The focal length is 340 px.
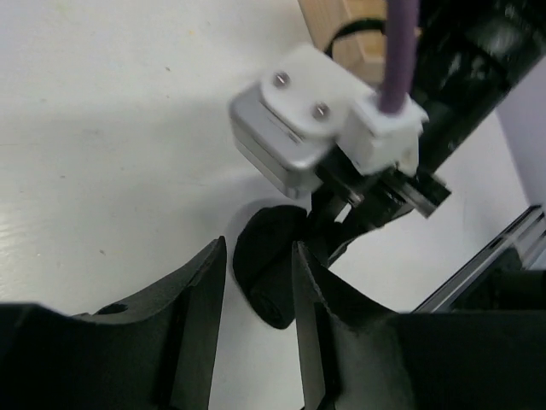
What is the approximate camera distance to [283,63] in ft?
0.388

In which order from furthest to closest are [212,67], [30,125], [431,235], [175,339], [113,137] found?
[431,235], [212,67], [113,137], [30,125], [175,339]

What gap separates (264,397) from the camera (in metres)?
0.241

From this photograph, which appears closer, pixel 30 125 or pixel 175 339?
pixel 175 339

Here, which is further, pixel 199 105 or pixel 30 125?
pixel 199 105

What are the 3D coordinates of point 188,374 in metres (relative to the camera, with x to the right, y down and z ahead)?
(-0.021, 0.042, 0.084)

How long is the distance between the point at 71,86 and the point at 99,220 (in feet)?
0.287

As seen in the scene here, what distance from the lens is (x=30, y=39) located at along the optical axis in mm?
202

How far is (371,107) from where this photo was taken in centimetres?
9.6

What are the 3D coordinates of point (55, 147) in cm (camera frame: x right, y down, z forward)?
(-12.9, -3.6, 19.8)

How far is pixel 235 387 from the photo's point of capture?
23.0 cm

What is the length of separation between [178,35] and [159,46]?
2.1 centimetres

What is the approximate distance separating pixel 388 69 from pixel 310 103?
32 millimetres

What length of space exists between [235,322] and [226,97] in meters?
0.176

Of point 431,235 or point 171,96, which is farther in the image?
point 431,235

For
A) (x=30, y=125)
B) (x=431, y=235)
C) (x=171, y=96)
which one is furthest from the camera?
(x=431, y=235)

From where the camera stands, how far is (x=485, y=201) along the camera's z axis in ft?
1.624

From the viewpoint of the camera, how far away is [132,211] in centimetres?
21.5

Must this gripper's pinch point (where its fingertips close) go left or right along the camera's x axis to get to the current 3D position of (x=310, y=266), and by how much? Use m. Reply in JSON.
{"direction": "right", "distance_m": 0.018}

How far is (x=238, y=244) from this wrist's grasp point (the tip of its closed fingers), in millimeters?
88

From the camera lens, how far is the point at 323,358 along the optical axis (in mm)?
60

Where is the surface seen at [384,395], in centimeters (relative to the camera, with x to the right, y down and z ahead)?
(1.3, 2.2, 3.9)

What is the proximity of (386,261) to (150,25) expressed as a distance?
0.301 metres

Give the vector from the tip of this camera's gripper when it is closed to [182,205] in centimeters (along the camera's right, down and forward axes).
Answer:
(-5.7, -1.9, 8.6)

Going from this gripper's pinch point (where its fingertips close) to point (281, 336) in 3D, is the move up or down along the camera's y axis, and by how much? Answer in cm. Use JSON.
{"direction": "down", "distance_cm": 8.3}

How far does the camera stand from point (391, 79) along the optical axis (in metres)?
0.084

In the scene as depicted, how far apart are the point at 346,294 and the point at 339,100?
0.063 metres
